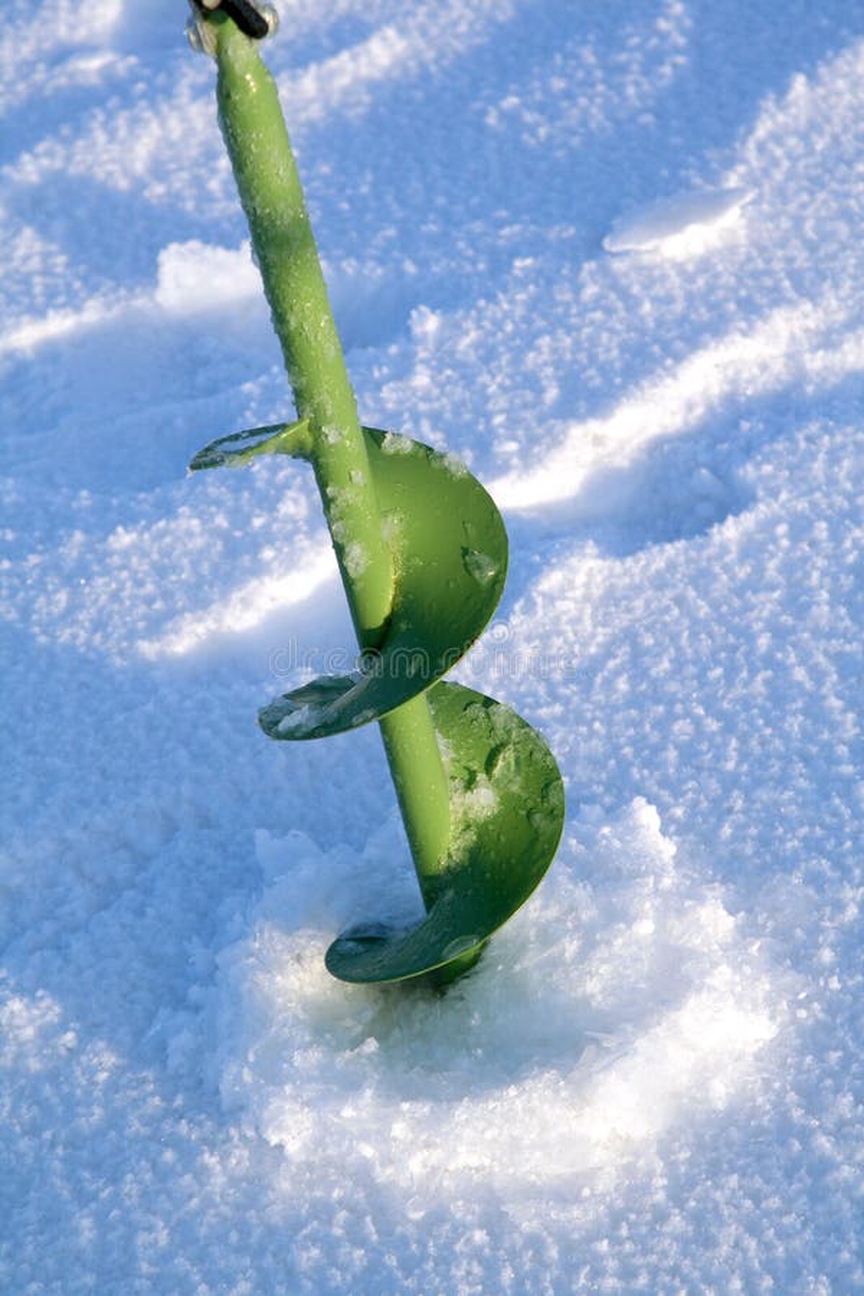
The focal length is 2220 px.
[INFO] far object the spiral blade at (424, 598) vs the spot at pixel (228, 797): The spot at pixel (228, 797)
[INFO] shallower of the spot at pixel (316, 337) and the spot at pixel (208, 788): The spot at pixel (316, 337)
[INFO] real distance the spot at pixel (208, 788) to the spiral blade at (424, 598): 0.4 m
